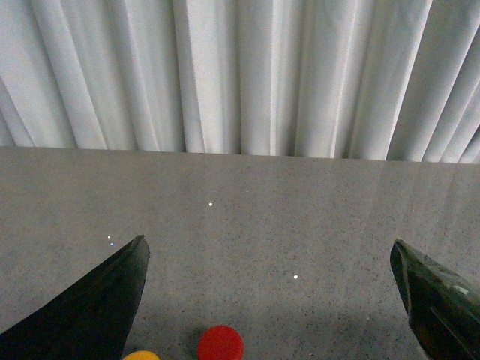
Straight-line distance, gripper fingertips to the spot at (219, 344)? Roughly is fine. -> Approx. 18 cm
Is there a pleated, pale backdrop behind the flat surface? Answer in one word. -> Yes
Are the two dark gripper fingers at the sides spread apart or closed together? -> The two dark fingers are spread apart.
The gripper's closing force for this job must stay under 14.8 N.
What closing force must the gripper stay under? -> The closing force must stay under 14.8 N.
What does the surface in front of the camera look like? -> It is a flat, grey-brown surface with a few small pale specks on it.
